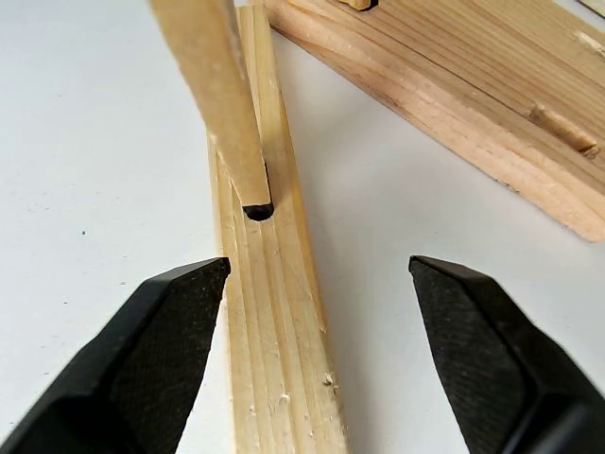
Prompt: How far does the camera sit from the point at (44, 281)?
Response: 4.9 inches

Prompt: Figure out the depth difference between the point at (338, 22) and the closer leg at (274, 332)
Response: 2.3 inches

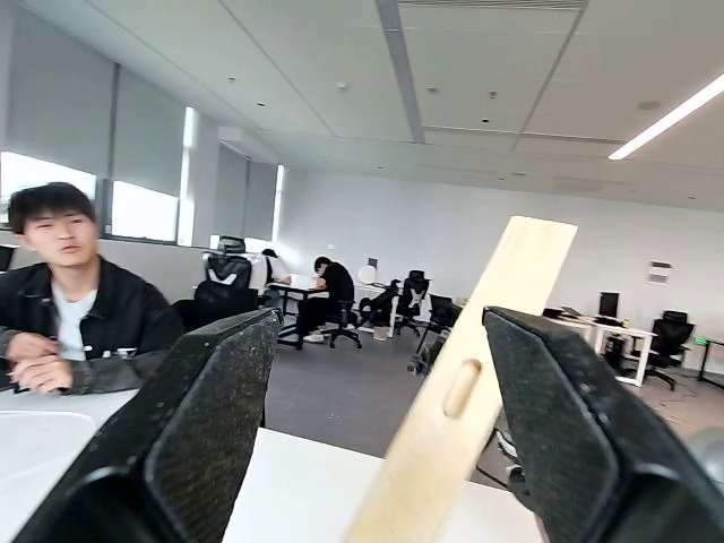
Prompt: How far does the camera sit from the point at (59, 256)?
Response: 31.4 inches

